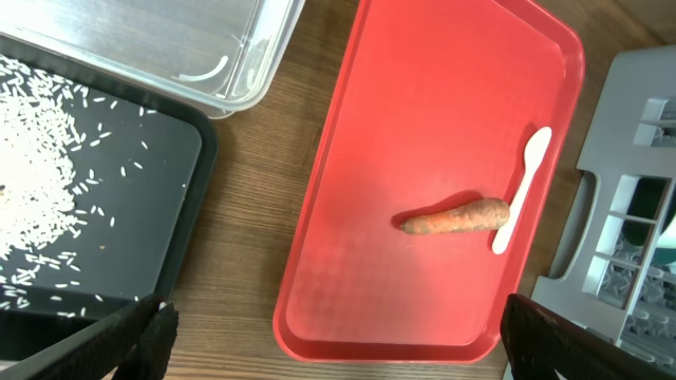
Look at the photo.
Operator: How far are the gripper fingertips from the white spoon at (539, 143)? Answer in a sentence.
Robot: From the fingertips, the distance to the white spoon comes to 39.1 cm.
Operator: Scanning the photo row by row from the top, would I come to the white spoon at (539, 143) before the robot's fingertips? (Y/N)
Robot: Y.
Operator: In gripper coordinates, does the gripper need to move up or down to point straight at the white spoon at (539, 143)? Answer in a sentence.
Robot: In the gripper frame, the vertical direction toward the white spoon at (539, 143) is down.
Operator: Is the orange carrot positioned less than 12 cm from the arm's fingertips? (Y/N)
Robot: N
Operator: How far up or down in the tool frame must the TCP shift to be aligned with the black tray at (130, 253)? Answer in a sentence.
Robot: The TCP, moving up or down in the gripper's frame to center on the black tray at (130, 253), needs to go 8.4 cm down.
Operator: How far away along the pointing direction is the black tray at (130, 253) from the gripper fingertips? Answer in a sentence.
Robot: In the pointing direction, the distance still to close between the jaws and the black tray at (130, 253) is 13.9 cm.
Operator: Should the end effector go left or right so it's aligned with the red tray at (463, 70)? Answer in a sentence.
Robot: Compared with the jaws, the red tray at (463, 70) is off to the right.
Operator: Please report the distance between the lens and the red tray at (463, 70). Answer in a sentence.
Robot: The range from the camera to the red tray at (463, 70) is 35.0 cm.
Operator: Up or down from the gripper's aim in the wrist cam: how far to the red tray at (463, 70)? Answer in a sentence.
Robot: Aligning the fingers with the red tray at (463, 70), as seen in the wrist camera, takes a vertical move of 3.0 cm up.
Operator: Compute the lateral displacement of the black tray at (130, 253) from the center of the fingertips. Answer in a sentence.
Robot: In the left-right direction, the black tray at (130, 253) is displaced from the claw by 15.7 cm to the left.
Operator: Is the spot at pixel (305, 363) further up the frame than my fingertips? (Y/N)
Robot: N.
